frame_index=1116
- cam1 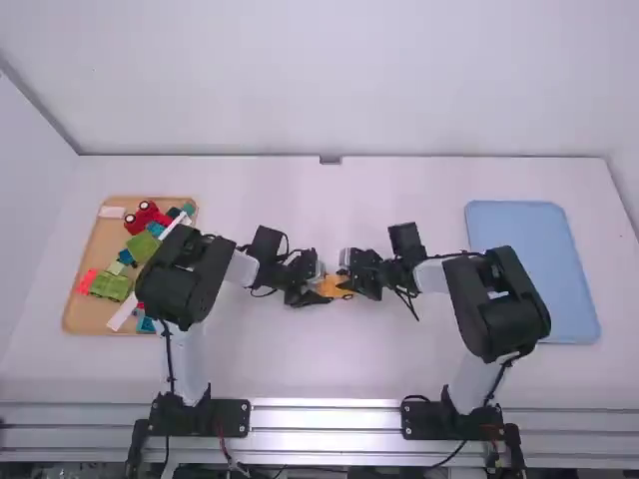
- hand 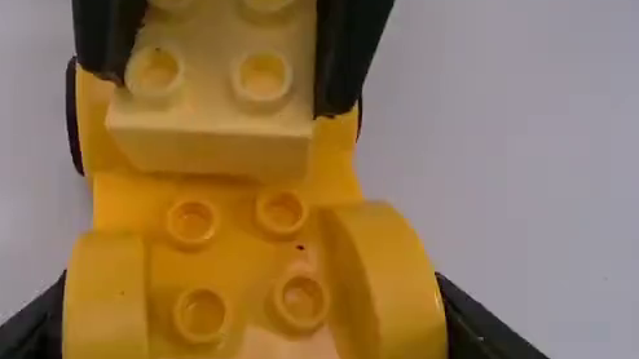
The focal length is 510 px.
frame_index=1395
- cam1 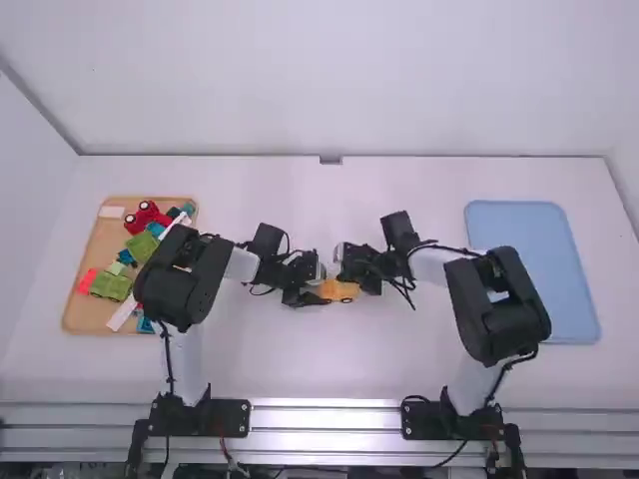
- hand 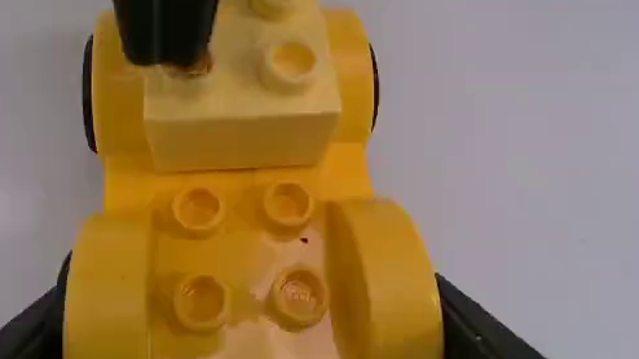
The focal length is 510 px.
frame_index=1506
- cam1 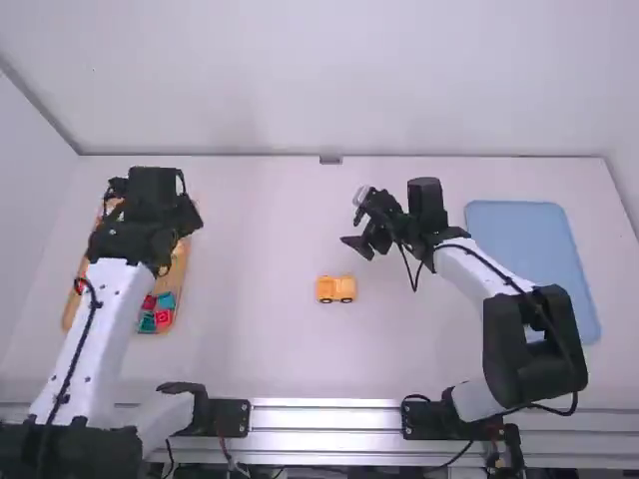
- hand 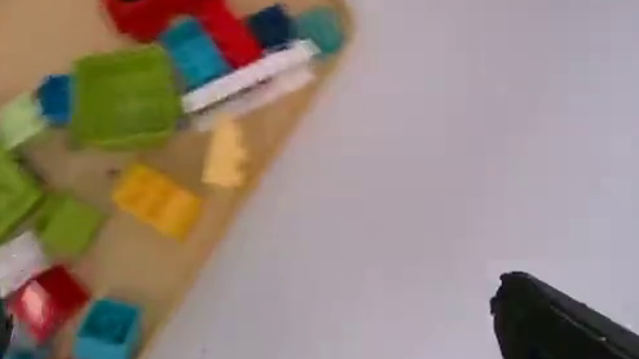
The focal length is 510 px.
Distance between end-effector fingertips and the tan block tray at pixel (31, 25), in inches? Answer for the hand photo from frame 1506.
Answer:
Looks like 15 in.
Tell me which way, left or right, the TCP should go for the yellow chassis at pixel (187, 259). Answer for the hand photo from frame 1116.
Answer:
Left, that's it.
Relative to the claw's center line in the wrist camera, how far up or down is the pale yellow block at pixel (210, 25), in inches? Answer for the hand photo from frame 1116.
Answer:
Nudge it 2 in up.
